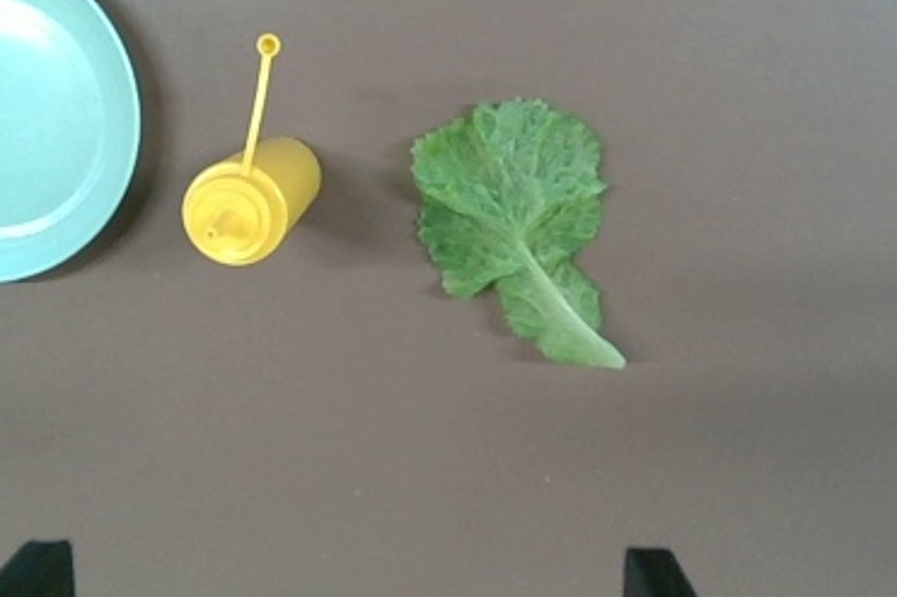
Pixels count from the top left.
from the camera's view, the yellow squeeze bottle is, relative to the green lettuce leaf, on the left.
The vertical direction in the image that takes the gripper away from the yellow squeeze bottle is down.
